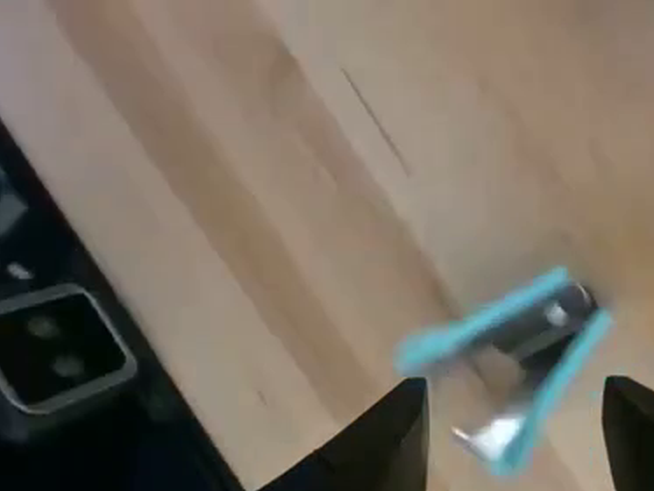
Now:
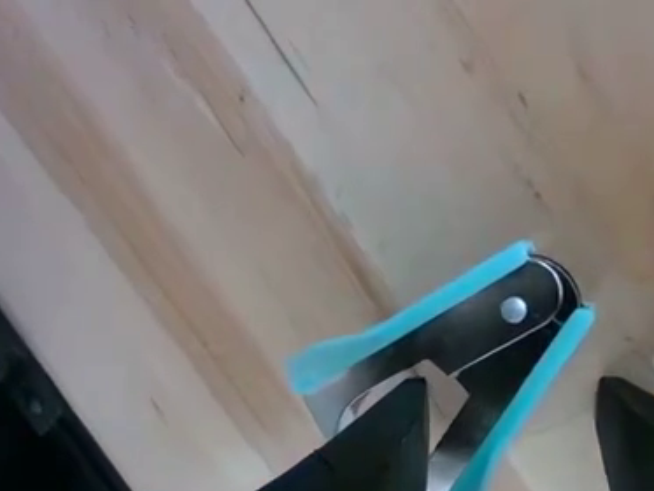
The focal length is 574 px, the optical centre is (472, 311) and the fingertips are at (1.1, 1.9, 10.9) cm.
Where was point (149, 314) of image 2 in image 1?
[264, 321]
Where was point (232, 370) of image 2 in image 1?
[328, 365]
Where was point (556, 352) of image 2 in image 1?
[581, 343]
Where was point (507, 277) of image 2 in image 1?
[550, 293]
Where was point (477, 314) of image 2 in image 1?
[529, 318]
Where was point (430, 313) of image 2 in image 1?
[495, 316]
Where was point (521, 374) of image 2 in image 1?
[553, 359]
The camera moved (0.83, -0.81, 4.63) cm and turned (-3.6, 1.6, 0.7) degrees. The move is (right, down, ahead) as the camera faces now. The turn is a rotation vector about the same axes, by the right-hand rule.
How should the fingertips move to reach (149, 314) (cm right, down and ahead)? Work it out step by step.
In image 1: (264, 321)
Lens distortion: small
With the camera's turn undone = (264, 321) rotated by (3.6, -1.6, -0.7) degrees = (245, 287)
Parallax in x = 245 − 149 = 96 px
Pixels from centre = 245 − 472 = -227 px
Depth = (focal length × move right − pixels from centre × move ahead) ÷ parallax = (574 × 0.83 − (-227) × 4.63) ÷ 96 = (476.42 − (-1051.01)) ÷ 96 = 1527.43 ÷ 96 = 15.9 cm
Right of the camera = (x − centre x) × depth ÷ focal length = (149 − 472) × 15.9 ÷ 574 = -8.9 cm
Down from the camera = (y − centre y) × depth ÷ focal length = (314 − 311) × 15.9 ÷ 574 = 0.1 cm
Offset = (right, down, depth) − fingertips = (-8.9, 0.1, 15.9) − (1.1, 1.9, 10.9) = (-10.0, -1.8, 5.0) cm
Between the fingers? no
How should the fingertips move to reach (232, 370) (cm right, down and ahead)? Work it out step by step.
In image 1: (328, 365)
Lens distortion: small
With the camera's turn undone = (328, 365) rotated by (3.6, -1.6, -0.7) degrees = (312, 331)
Parallax in x = 312 − 232 = 80 px
Pixels from centre = 312 − 472 = -160 px
Depth = (focal length × move right − pixels from centre × move ahead) ÷ parallax = (574 × 0.83 − (-160) × 4.63) ÷ 80 = (476.42 − (-740.8)) ÷ 80 = 1217.22 ÷ 80 = 15.2 cm
Right of the camera = (x − centre x) × depth ÷ focal length = (232 − 472) × 15.2 ÷ 574 = -6.4 cm
Down from the camera = (y − centre y) × depth ÷ focal length = (370 − 311) × 15.2 ÷ 574 = 1.6 cm
Offset = (right, down, depth) − fingertips = (-6.4, 1.6, 15.2) − (1.1, 1.9, 10.9) = (-7.5, -0.3, 4.3) cm
Between the fingers? no
